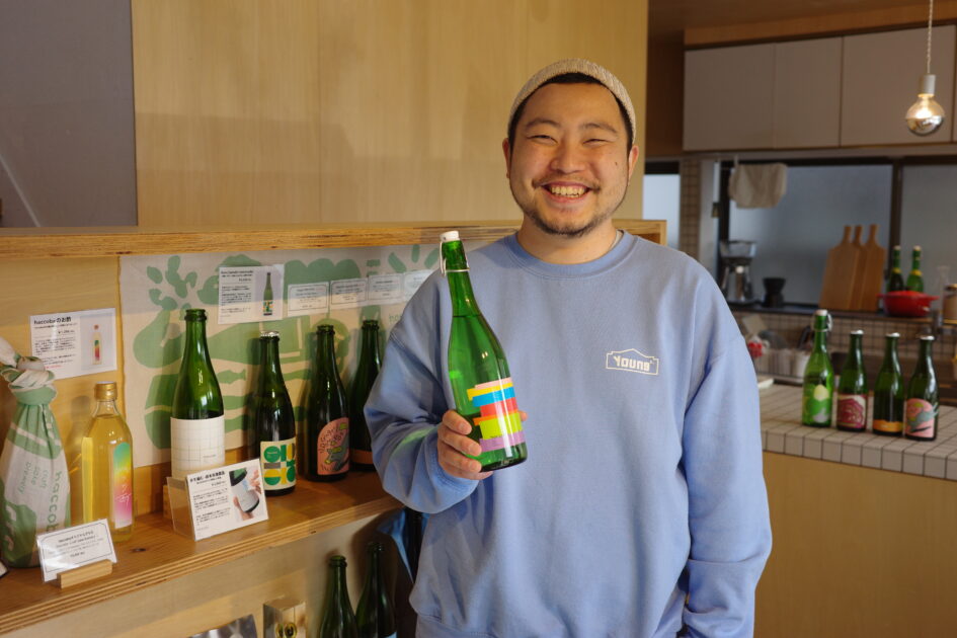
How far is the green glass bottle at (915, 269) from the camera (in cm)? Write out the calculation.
Edge pixels: (914, 245), (914, 291)
True size: about 22.0 cm
Size in pixels = 291 - 245 = 46 px
Focal length: about 1060 px
Depth = focal length * true size / size in pixels = 1060 * 22.0 / 46 = 507.0 cm
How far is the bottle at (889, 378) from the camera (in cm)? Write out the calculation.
Edge pixels: (889, 333), (887, 435)
True size: about 26.5 cm
Size in pixels = sqrt((889 - 887)^2 + (435 - 333)^2) = 102 px
Depth = focal length * true size / size in pixels = 1060 * 26.5 / 102 = 275.4 cm
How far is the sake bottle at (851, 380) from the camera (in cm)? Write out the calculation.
Edge pixels: (856, 329), (851, 431)
True size: about 26.9 cm
Size in pixels = sqrt((856 - 851)^2 + (431 - 329)^2) = 102 px
Depth = focal length * true size / size in pixels = 1060 * 26.9 / 102 = 279.5 cm
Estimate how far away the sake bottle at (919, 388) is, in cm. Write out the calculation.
Edge pixels: (924, 335), (921, 441)
True size: about 26.9 cm
Size in pixels = sqrt((924 - 921)^2 + (441 - 335)^2) = 106 px
Depth = focal length * true size / size in pixels = 1060 * 26.9 / 106 = 269.0 cm
